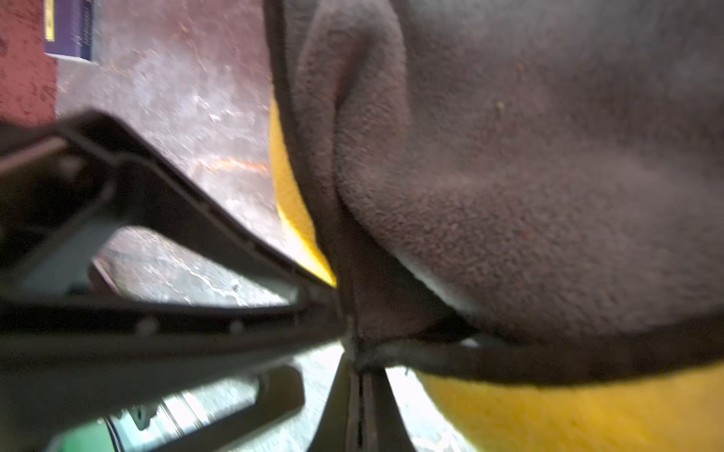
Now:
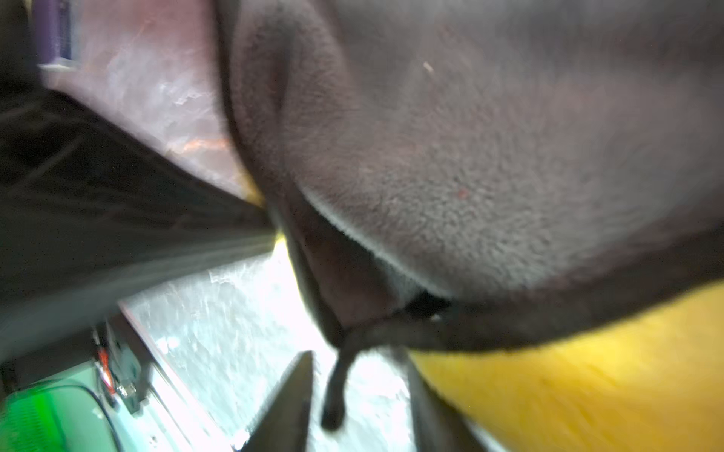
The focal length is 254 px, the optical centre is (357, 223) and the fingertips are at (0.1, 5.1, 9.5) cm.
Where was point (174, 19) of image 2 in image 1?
[215, 31]
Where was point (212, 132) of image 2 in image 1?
[251, 153]
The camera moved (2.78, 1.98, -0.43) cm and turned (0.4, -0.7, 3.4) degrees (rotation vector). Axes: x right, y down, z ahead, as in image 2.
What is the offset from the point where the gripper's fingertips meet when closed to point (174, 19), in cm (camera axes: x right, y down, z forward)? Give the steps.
Same point in image 1: (215, 31)
Lens distortion: small
Corrected for the turn = (215, 31) rotated by (-0.4, 0.7, -3.4) degrees = (209, 44)
Shift in x = 209 - 174 = 35 px
Pixels from centre = 209 - 357 = -148 px
Depth = (focal length * move right - pixels from centre * move ahead) / shift = (254 * 2.78 - (-148) * (-0.43)) / 35 = (706.12 - 63.64) / 35 = 642.48 / 35 = 18.4 cm
Right of the camera ≈ -13.3 cm
Down from the camera ≈ -13.9 cm
From the fingertips = (right, down, depth) - fingertips = (-13.3, -13.9, 18.4) - (0.1, 5.1, 9.5) = (-13.4, -19.0, 8.9) cm
Between the fingers? no
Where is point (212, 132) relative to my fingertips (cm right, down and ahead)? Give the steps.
Same point in image 1: (251, 153)
Lens distortion: small
Corrected for the turn = (251, 153) rotated by (-0.4, 0.7, -3.4) degrees = (251, 162)
Shift in x = 251 - 212 = 39 px
Pixels from centre = 251 - 357 = -106 px
Depth = (focal length * move right - pixels from centre * move ahead) / shift = (254 * 2.78 - (-106) * (-0.43)) / 39 = (706.12 - 45.58) / 39 = 660.54 / 39 = 16.9 cm
Right of the camera ≈ -9.7 cm
Down from the camera ≈ -5.7 cm
From the fingertips = (right, down, depth) - fingertips = (-9.7, -5.7, 16.9) - (0.1, 5.1, 9.5) = (-9.8, -10.8, 7.4) cm
Between the fingers? no
